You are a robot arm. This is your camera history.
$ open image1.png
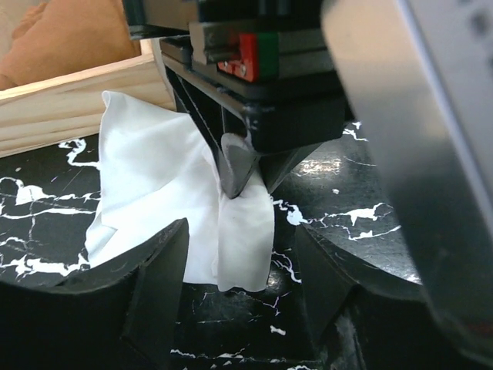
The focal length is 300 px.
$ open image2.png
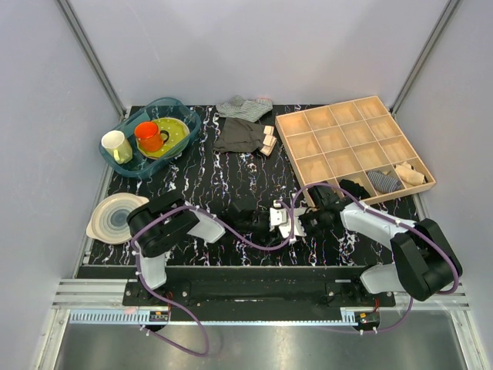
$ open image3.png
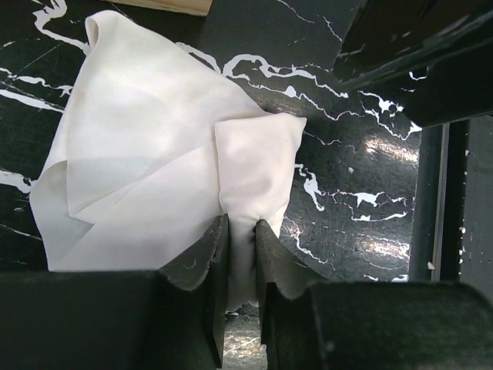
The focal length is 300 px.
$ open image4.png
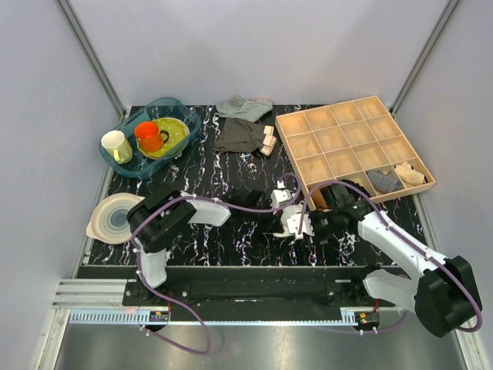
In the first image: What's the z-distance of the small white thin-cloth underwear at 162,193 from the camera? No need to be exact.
18 cm

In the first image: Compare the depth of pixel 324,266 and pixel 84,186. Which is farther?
pixel 84,186

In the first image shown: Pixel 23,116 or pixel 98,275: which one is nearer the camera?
pixel 98,275

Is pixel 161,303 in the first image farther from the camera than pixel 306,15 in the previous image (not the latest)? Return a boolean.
false

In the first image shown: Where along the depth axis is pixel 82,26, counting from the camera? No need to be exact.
18 cm

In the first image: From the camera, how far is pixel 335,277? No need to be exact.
9 cm

